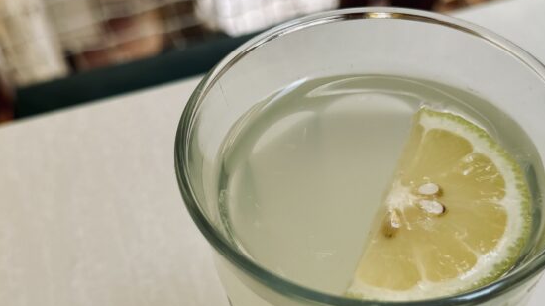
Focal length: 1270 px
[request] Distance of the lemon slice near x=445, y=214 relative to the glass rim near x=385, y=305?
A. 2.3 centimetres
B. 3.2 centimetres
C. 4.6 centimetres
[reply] C
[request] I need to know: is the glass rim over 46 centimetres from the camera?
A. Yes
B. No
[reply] B
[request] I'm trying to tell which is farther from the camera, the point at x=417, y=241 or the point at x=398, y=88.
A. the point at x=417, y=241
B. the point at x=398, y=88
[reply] B
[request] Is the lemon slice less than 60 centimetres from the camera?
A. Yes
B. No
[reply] A
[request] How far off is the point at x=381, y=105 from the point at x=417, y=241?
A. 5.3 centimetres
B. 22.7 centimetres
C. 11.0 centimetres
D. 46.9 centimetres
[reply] A
